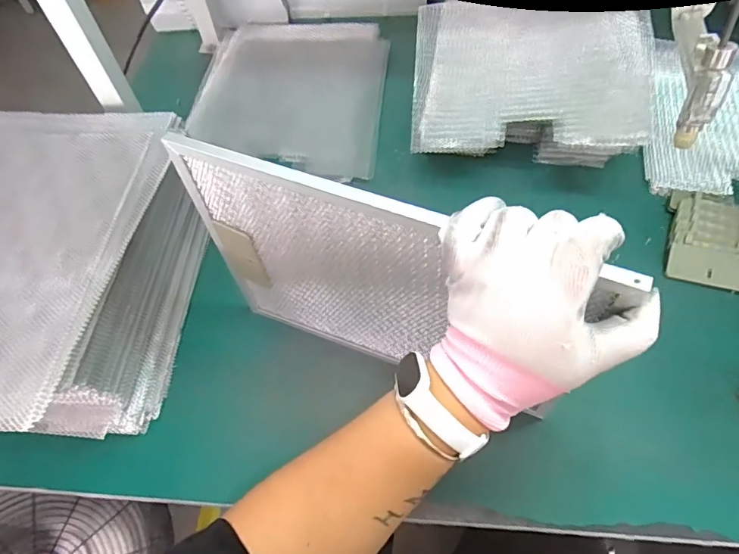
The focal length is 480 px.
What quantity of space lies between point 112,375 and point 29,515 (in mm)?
605

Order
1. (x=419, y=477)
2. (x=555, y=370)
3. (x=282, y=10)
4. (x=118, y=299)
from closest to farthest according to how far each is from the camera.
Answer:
1. (x=555, y=370)
2. (x=419, y=477)
3. (x=118, y=299)
4. (x=282, y=10)

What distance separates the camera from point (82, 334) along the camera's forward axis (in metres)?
0.400

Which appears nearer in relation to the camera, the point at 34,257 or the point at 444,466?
the point at 444,466

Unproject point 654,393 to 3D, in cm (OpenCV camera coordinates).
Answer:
(31.2, 12.8, 52.4)

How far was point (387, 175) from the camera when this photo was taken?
665 millimetres

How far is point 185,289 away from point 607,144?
0.509 meters

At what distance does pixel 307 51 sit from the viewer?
838mm

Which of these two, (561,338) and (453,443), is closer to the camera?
(561,338)

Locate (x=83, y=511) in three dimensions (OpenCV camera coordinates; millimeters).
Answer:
(-515, 423, 863)

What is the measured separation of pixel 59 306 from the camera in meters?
0.417

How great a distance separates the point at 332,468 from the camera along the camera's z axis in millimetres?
318

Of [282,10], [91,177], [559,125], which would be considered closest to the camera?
[91,177]

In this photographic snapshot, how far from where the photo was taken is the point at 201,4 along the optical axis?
0.791 m

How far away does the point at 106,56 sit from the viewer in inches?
22.08

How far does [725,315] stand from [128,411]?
64.1 cm

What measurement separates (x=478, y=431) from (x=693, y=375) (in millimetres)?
366

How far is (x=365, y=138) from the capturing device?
70.1cm

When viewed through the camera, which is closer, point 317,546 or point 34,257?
point 317,546

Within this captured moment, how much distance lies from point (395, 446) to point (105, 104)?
1.790ft

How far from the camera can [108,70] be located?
570 millimetres

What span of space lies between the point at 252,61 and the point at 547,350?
75.3cm

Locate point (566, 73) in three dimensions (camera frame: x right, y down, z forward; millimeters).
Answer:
(242, -249, 588)
